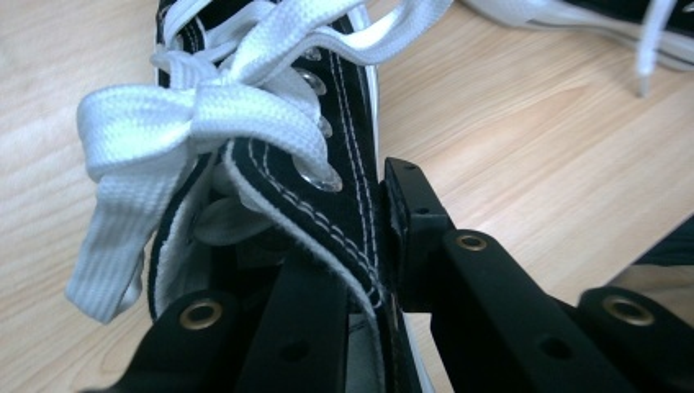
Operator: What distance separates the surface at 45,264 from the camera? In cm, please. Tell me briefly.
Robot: About 17.9 centimeters.
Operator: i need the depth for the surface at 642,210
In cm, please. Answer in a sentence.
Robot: I'd say 25.1 centimeters.
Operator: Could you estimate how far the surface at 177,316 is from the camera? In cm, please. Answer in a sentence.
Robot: The camera is 6.0 centimeters from the surface at 177,316.
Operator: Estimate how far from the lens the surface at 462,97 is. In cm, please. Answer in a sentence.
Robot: The surface at 462,97 sits about 23.4 centimeters away.
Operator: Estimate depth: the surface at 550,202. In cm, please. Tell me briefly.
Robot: Roughly 23.8 centimeters.
